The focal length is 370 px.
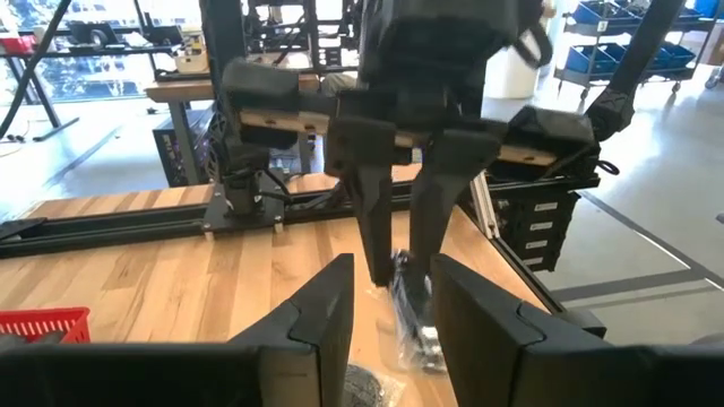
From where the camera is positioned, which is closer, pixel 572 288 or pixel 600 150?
pixel 600 150

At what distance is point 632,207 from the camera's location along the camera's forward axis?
2.191m

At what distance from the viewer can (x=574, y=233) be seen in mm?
1986

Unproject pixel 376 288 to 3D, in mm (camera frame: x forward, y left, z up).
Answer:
(462, -15, -103)

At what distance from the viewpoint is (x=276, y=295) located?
0.457m

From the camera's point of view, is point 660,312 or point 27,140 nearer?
point 660,312

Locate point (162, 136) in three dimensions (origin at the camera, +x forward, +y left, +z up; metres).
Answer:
(2.198, 1.220, 0.427)

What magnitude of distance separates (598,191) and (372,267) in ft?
8.805

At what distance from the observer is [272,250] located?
0.538 metres

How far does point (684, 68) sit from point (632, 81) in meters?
4.472

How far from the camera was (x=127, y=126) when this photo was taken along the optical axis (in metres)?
3.857

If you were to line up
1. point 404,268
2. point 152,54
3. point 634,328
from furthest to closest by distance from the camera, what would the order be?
point 152,54
point 634,328
point 404,268

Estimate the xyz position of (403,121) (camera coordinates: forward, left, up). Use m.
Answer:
(0.185, -0.020, 0.043)

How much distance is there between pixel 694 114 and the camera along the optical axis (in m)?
3.681

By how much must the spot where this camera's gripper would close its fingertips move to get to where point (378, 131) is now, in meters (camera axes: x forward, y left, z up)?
(0.059, 0.004, 0.054)

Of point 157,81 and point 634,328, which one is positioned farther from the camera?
point 157,81

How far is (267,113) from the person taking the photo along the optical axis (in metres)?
0.182

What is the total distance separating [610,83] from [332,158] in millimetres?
609

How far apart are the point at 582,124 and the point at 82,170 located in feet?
11.736

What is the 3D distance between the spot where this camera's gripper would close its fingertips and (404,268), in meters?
0.062

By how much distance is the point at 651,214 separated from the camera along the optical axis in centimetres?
212.3

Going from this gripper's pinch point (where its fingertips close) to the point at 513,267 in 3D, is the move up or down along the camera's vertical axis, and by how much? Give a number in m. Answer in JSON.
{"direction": "down", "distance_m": 0.062}

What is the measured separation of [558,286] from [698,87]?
4.727m

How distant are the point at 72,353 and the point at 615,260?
7.104 feet

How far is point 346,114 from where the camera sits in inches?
6.91

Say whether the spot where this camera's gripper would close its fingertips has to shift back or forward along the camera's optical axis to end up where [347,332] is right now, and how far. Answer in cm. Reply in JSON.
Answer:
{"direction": "back", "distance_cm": 2.3}

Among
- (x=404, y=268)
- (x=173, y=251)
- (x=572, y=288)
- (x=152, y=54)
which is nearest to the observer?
(x=404, y=268)
